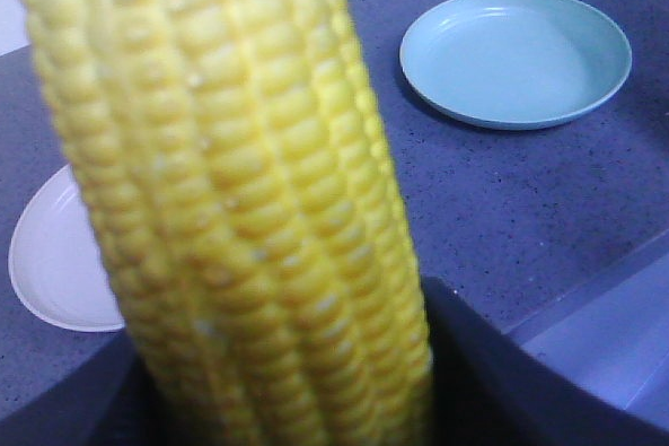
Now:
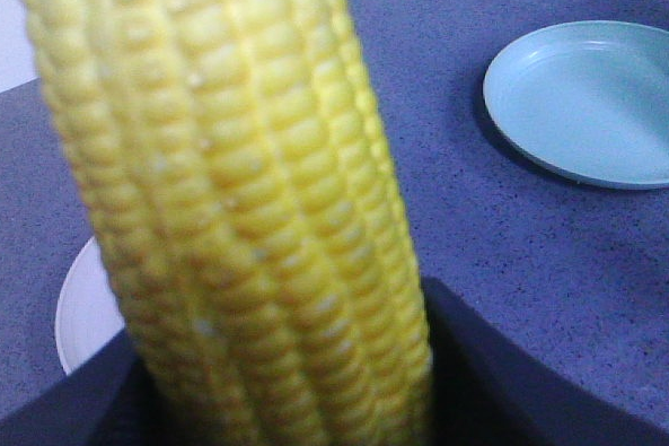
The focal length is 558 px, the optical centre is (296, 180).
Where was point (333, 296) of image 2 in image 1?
moved
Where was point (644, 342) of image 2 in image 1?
[519, 253]
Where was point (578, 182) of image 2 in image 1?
[477, 127]
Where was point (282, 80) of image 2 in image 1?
moved
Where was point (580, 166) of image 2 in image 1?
[480, 113]
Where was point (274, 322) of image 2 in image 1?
moved
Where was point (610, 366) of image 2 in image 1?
[488, 273]
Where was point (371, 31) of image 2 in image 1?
hidden
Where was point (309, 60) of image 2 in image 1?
moved
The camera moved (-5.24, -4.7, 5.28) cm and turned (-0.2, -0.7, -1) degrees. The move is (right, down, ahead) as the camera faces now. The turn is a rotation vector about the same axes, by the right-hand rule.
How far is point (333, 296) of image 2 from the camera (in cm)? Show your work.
In image 1: it moved, so can't triangulate
Depth: about 7.9 cm
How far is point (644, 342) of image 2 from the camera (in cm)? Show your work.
In image 1: (519, 253)
Lens distortion: small
Without the rotation = (519, 253) rotated by (0.2, 0.7, 1) degrees = (526, 255)
Disparity in x = 526 - 644 = -118 px
Pixels from centre = 526 - 296 = 230 px
Depth = (focal length * move right - pixels from centre * move ahead) / disparity = (558 * (-5.24) - 230 * 5.28) / (-118) = (-2923.92 - 1214.4) / (-118) = -4138.32 / (-118) = 35.1 cm
